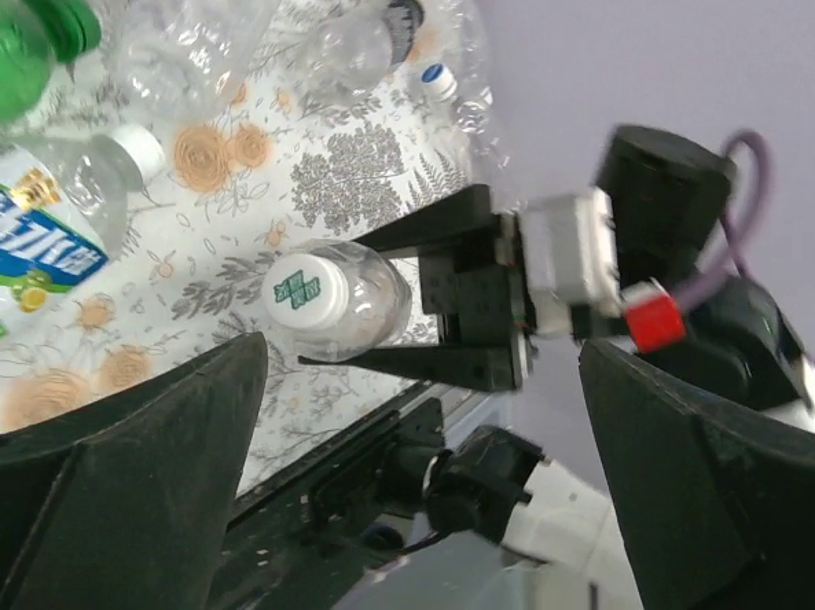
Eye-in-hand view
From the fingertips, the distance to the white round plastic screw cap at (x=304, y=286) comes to 7.1 cm.
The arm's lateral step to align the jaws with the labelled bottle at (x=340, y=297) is 3.3 cm to the left.
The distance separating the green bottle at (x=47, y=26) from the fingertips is 24.0 cm.
